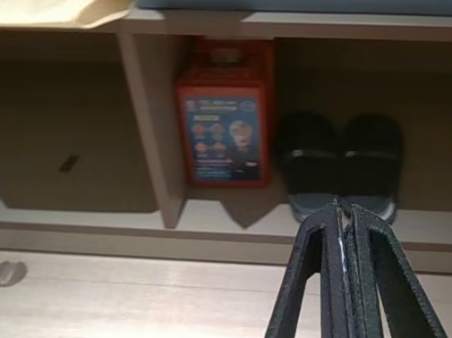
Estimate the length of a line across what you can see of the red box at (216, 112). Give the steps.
True size ~ 14.6 cm
Opposite edges: (179, 112), (273, 112)
Size in the image = 273 - 179 = 94 px
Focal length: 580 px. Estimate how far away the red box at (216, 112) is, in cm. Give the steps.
Depth = focal length * true size / size in the image = 580 * 14.6 / 94 = 90.1 cm
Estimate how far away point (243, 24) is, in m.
0.674
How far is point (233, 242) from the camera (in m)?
0.952
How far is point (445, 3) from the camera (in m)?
0.658
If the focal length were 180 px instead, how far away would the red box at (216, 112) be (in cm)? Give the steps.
Depth = focal length * true size / size in the image = 180 * 14.6 / 94 = 28.0 cm
